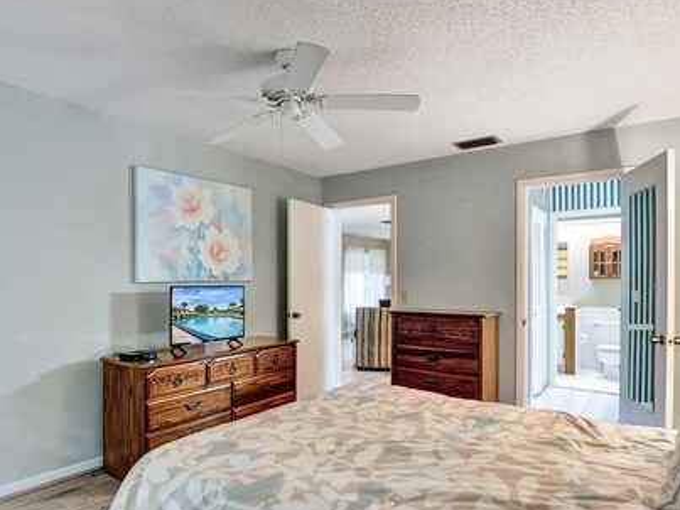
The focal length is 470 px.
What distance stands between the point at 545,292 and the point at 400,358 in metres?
2.74

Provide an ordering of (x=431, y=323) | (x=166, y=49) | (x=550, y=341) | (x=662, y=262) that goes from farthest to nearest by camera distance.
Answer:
(x=550, y=341), (x=431, y=323), (x=662, y=262), (x=166, y=49)

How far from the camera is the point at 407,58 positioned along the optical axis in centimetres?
255

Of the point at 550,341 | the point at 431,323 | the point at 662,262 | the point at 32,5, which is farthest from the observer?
the point at 550,341

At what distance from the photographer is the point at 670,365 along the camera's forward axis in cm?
301

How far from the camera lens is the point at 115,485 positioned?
2809 mm

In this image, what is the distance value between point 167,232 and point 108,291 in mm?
636

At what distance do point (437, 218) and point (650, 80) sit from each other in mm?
1971

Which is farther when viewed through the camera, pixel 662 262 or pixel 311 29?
pixel 662 262

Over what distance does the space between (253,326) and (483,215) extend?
2.32m

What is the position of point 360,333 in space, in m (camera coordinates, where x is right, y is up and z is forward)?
(0.28, -1.18, 6.99)

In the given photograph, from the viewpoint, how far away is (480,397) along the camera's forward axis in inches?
152

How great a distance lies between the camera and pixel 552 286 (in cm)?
610

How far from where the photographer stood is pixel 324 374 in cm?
492

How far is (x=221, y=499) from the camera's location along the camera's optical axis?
1.28m

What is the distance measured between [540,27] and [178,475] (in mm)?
2405

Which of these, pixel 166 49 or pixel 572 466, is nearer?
pixel 572 466

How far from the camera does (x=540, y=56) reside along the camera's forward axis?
2.57 metres

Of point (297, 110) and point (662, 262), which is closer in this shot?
point (297, 110)

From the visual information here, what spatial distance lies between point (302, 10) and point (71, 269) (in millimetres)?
2182

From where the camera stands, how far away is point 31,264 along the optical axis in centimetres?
280

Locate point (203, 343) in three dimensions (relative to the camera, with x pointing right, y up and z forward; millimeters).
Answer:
(-1075, -696, 3574)

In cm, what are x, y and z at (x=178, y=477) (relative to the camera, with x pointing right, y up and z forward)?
(-51, -70, 141)
